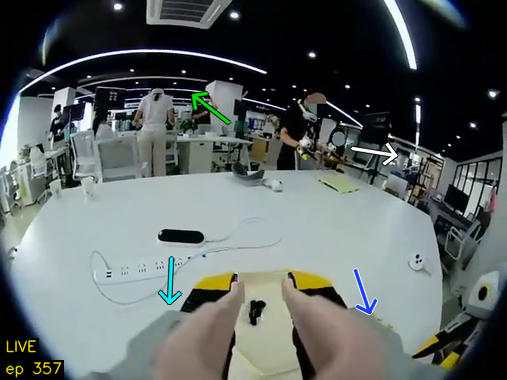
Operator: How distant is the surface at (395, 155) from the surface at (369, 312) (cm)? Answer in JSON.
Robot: {"answer_cm": 649.4}
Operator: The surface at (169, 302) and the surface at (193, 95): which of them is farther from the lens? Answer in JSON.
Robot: {"answer": "surface at (193, 95)"}
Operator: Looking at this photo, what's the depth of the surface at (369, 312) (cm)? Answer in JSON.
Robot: {"answer_cm": 22.4}
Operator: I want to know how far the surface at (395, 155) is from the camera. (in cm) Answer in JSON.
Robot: {"answer_cm": 442.7}
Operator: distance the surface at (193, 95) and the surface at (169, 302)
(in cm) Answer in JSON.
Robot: {"answer_cm": 682.8}
